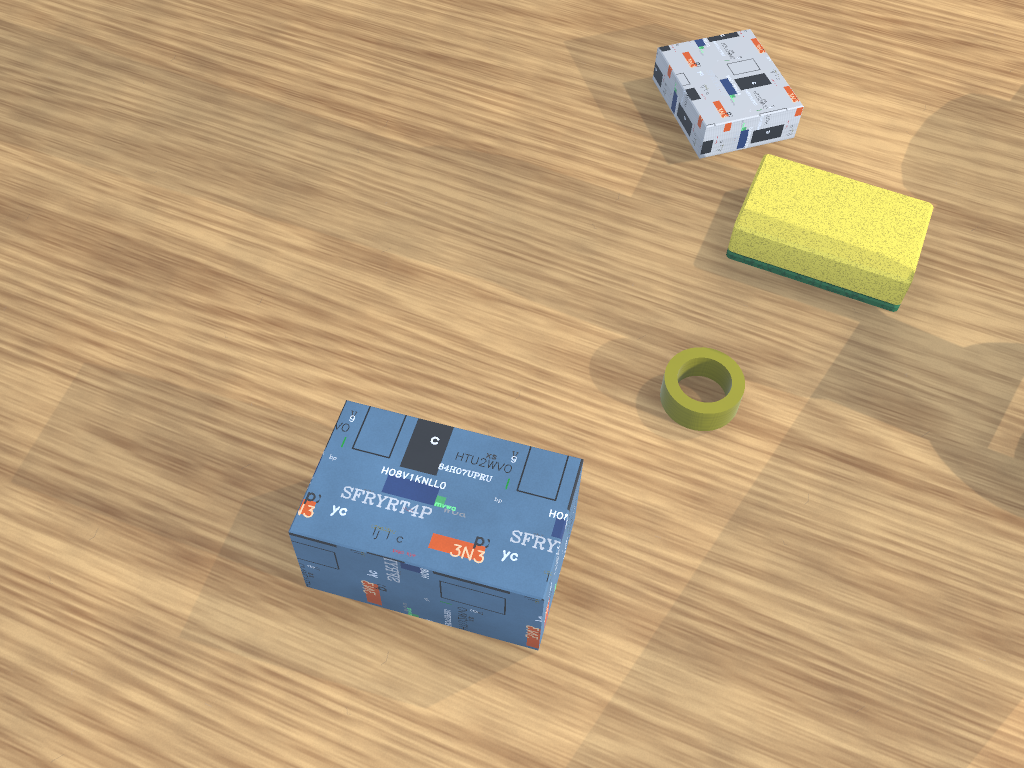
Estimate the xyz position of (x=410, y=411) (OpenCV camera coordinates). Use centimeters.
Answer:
(-6.0, 1.6, 63.9)

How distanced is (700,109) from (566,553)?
0.338m

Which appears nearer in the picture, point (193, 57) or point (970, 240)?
point (970, 240)

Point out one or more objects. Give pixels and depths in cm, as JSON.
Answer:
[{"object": "box", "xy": [438, 523], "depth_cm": 52.4}]

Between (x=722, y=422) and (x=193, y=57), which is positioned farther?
(x=193, y=57)

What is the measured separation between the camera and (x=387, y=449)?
0.547 m

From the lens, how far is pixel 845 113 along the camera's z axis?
79.2cm

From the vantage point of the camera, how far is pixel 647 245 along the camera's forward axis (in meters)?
0.716

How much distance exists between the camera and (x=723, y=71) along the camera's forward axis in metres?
0.770

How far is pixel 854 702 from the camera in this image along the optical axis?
0.546m

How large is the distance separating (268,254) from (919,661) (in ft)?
1.502

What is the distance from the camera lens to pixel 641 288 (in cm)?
69.5

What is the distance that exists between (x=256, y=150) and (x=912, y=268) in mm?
446

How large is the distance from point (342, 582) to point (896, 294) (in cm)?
38.2

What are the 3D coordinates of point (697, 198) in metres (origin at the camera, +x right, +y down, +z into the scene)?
(0.127, -0.127, 0.741)

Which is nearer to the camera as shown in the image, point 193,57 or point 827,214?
point 827,214

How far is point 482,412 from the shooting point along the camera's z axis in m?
0.639

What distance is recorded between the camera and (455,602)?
535mm
